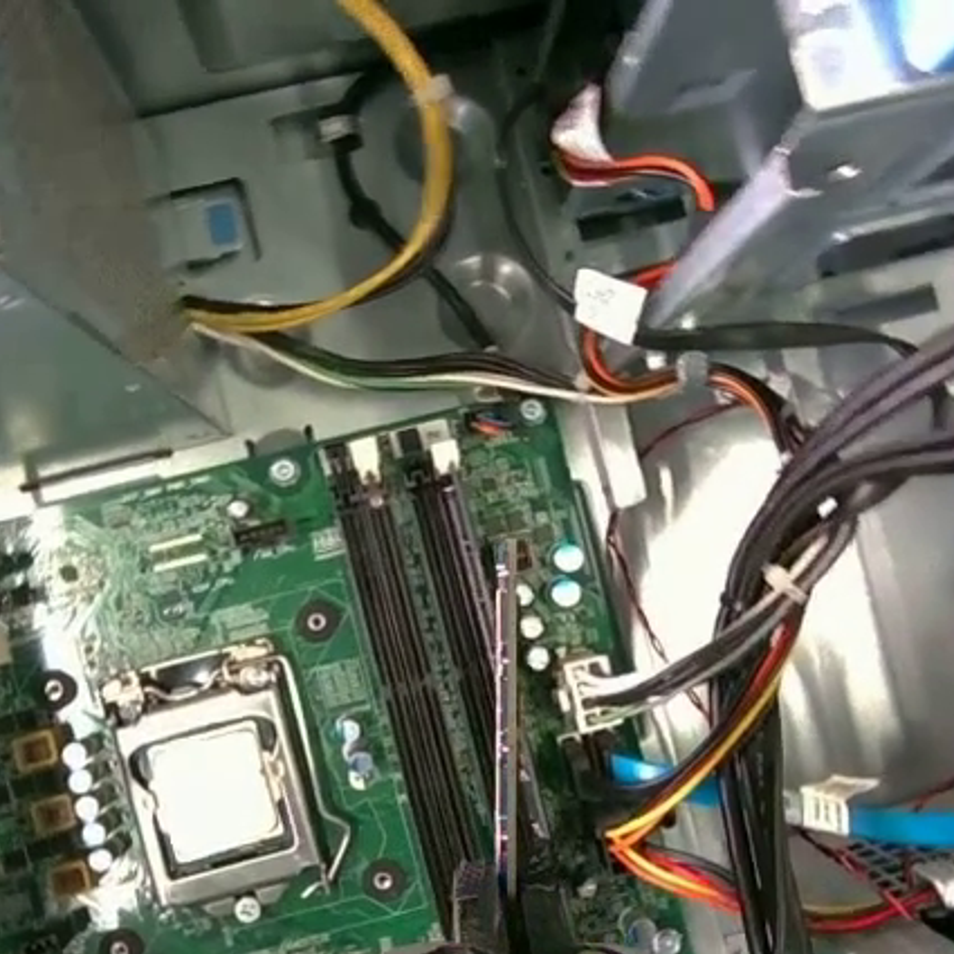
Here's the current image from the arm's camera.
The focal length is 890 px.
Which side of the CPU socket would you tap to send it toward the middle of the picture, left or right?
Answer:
Left.
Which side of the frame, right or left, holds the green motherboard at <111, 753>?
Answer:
Left.
